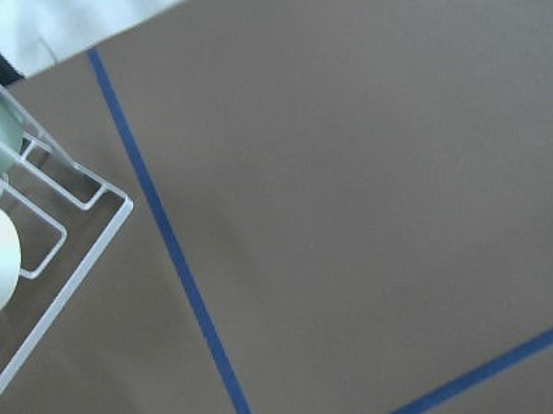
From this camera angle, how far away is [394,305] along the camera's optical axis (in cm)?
47.1

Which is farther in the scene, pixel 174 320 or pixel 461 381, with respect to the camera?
pixel 174 320

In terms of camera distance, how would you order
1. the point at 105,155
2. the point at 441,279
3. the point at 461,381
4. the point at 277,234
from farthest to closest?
the point at 105,155, the point at 277,234, the point at 441,279, the point at 461,381

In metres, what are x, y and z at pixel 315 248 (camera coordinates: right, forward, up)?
(0.030, 0.496, -0.032)

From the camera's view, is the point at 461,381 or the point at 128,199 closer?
the point at 461,381

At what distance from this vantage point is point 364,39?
0.561 metres

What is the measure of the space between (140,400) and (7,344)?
11.6 centimetres

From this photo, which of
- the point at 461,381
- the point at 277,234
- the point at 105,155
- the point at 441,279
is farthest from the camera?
the point at 105,155

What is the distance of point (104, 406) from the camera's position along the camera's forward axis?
475 mm

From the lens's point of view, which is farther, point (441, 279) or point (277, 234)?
point (277, 234)

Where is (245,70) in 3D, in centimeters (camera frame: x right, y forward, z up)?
(-2.6, 56.5, 11.6)

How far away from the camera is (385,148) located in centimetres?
52.0

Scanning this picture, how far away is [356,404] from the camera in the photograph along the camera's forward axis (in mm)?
449

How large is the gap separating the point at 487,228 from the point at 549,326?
83 mm

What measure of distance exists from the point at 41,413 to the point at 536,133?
433mm

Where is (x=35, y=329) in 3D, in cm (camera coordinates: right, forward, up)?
(-18.3, 49.6, -9.3)

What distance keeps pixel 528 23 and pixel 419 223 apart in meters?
0.202

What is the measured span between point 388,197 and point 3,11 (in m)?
0.515

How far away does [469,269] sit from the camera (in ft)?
1.554

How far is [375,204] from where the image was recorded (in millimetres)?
503

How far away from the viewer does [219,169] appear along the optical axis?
53.3cm

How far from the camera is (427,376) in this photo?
0.449 m

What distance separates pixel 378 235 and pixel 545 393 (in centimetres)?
16.1
